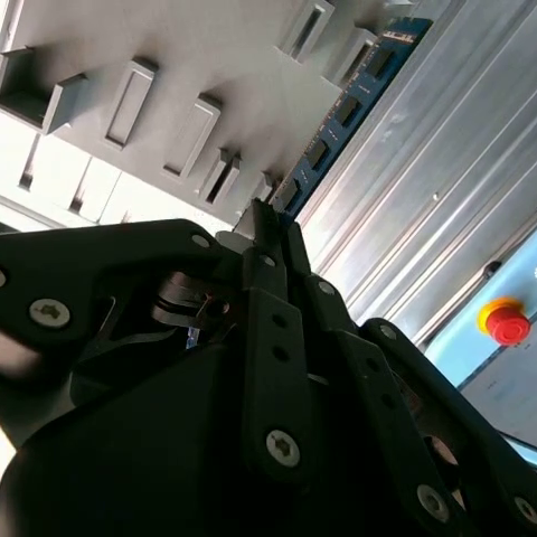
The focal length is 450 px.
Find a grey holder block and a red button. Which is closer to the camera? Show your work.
Grey holder block: pixel (17, 97), depth ≈ 27.9 cm
Red button: pixel (509, 327), depth ≈ 33.7 cm
Comparison: 27.9 < 33.7
Closer: grey holder block
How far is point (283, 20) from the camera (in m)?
0.27
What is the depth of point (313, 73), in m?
0.29
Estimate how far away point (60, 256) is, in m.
0.09
